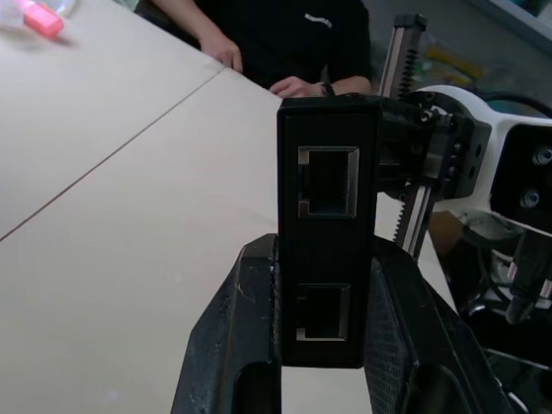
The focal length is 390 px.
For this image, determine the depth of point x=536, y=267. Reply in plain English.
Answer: The camera is separated from point x=536, y=267 by 17.3 cm.
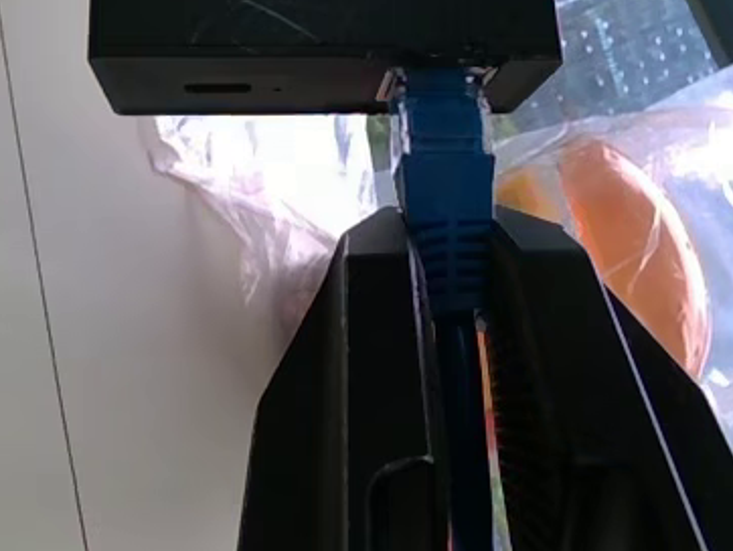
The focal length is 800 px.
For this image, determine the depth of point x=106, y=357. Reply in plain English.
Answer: The camera is separated from point x=106, y=357 by 28.5 cm.
